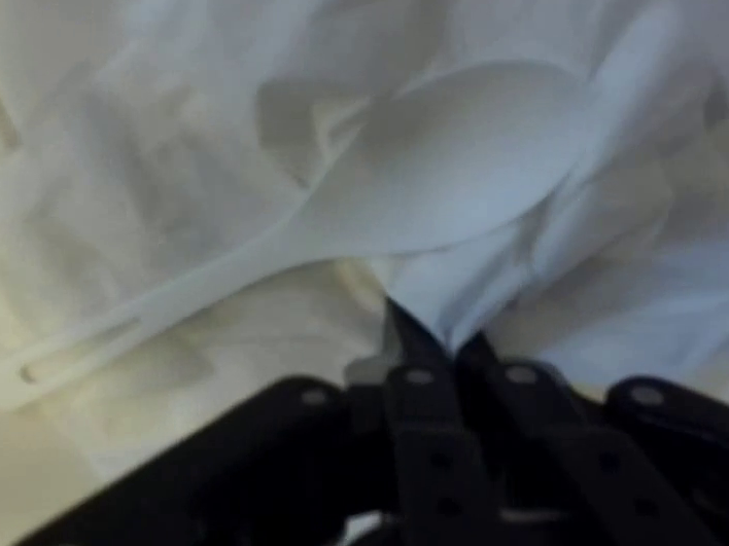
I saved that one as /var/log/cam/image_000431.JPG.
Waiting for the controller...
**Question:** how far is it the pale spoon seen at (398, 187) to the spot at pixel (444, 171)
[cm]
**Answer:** 1.0 centimeters.

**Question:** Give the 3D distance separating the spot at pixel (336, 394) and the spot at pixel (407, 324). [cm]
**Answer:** 3.5 centimeters.

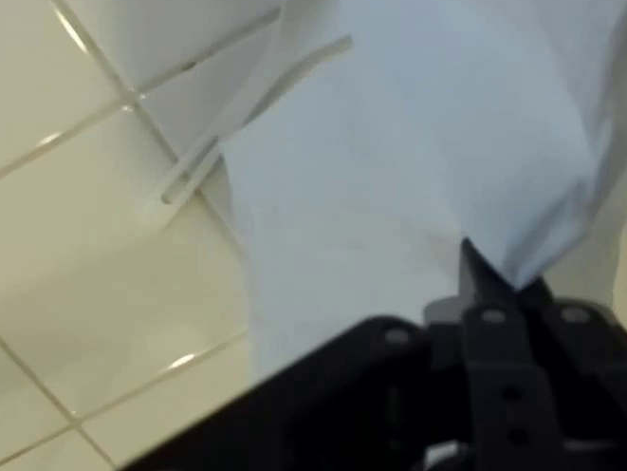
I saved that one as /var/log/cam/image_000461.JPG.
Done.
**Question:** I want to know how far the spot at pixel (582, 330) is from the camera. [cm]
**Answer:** 12.0 centimeters.

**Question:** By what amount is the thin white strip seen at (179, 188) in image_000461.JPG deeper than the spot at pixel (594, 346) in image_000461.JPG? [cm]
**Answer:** 16.2 centimeters.

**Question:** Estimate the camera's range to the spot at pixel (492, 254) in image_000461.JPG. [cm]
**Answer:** 14.9 centimeters.

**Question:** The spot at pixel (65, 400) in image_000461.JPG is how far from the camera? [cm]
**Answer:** 32.4 centimeters.

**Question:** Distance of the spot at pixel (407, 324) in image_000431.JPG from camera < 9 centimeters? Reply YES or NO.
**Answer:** NO.

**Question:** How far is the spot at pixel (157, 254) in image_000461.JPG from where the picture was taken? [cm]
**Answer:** 29.1 centimeters.

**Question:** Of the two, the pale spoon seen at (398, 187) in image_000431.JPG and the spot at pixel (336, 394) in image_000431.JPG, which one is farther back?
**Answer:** The pale spoon seen at (398, 187) in image_000431.JPG.

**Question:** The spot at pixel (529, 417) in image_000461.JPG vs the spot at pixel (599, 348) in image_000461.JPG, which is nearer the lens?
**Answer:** The spot at pixel (529, 417) in image_000461.JPG.

